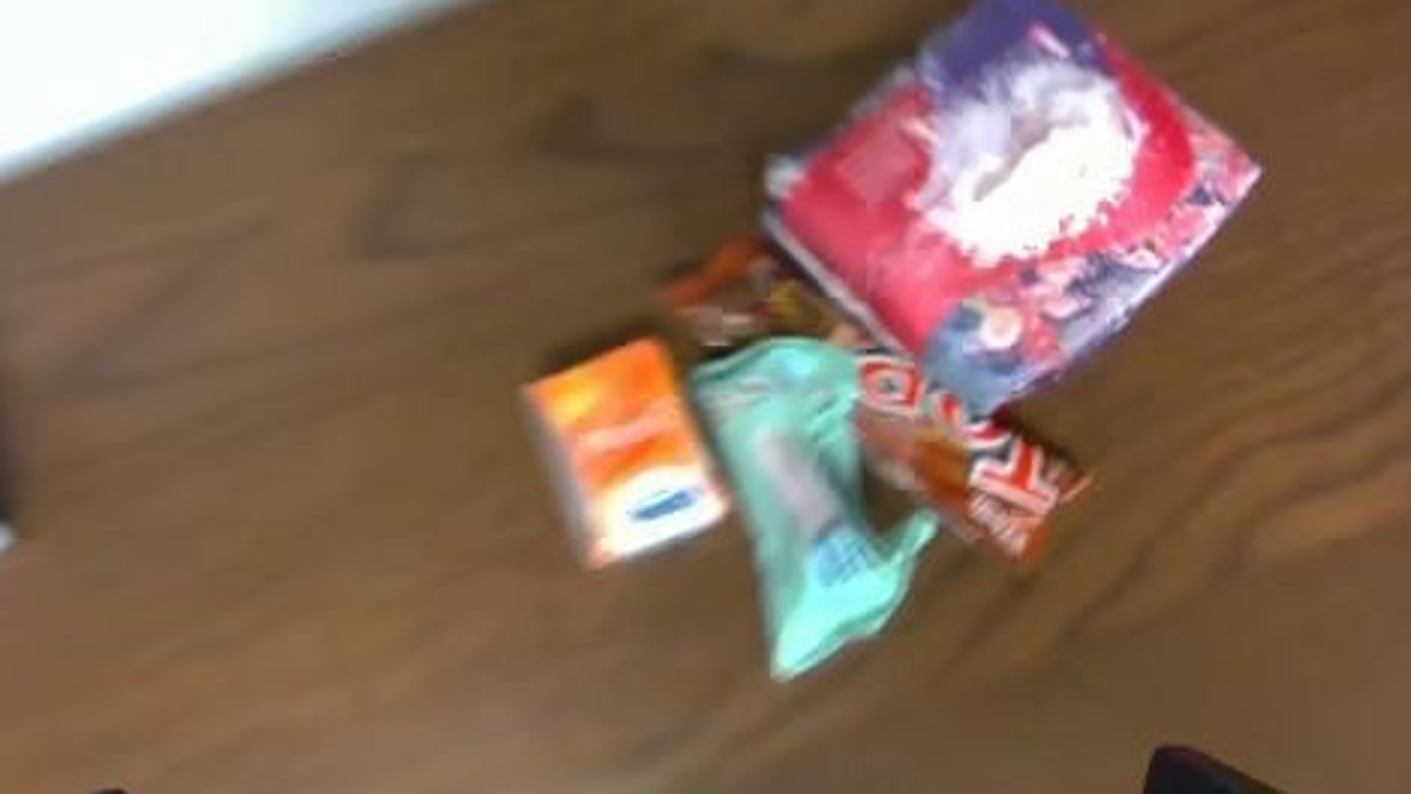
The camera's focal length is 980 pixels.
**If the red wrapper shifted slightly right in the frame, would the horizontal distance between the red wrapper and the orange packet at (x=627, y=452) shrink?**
no

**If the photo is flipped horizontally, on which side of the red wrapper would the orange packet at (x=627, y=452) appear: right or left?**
right

